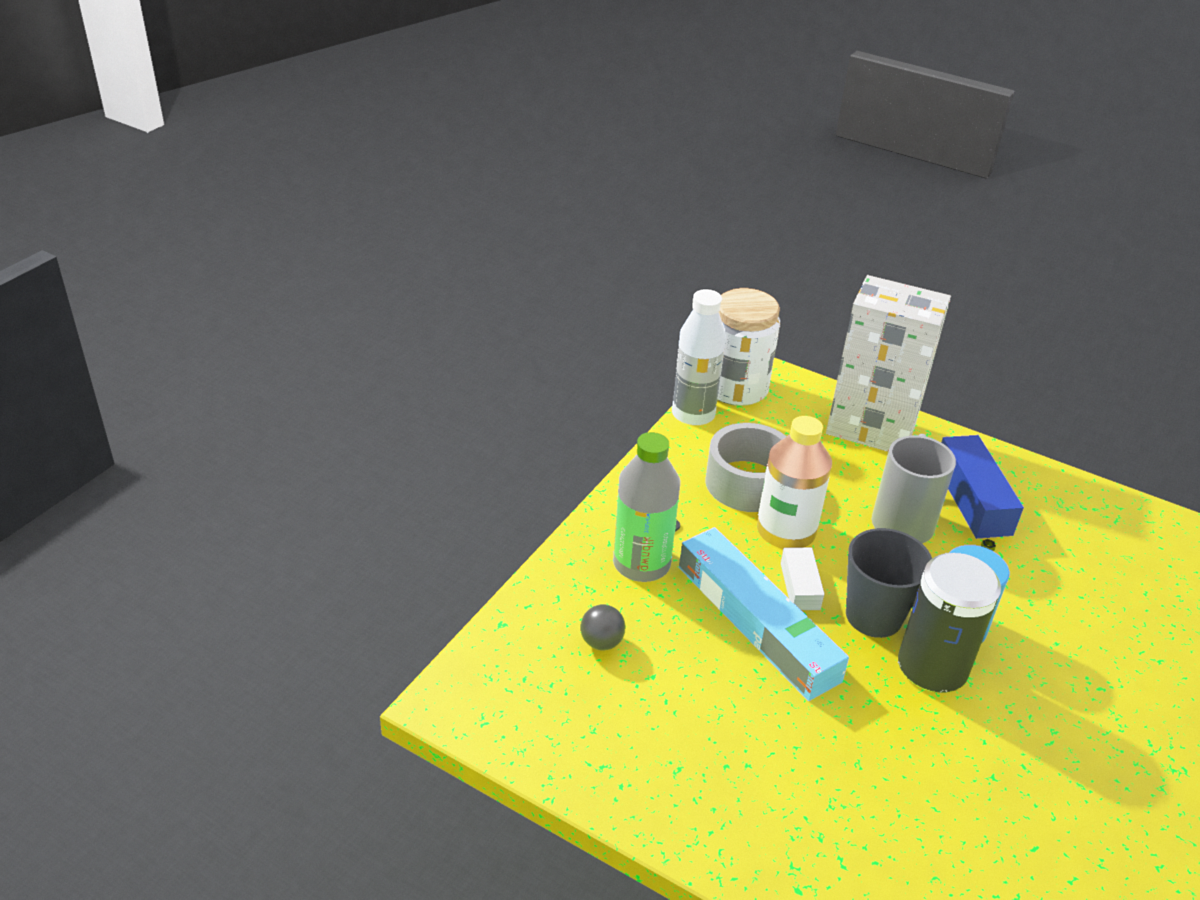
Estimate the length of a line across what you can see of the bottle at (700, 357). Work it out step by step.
Physical span: about 5.0 cm
Edge pixels: (678, 355), (722, 359)
Span in the image = sqrt((722 - 678)^2 + (359 - 355)^2) = 44 px
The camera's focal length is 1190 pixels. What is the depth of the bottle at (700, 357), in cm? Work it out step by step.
Distance = focal length * physical span / span in the image = 1190 * 5.0 / 44 = 135.2 cm
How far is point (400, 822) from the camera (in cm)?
171.2
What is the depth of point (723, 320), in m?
1.35
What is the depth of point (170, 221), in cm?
298.2
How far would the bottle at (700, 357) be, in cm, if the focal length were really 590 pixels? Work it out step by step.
Distance = focal length * physical span / span in the image = 590 * 5.0 / 44 = 67.0 cm
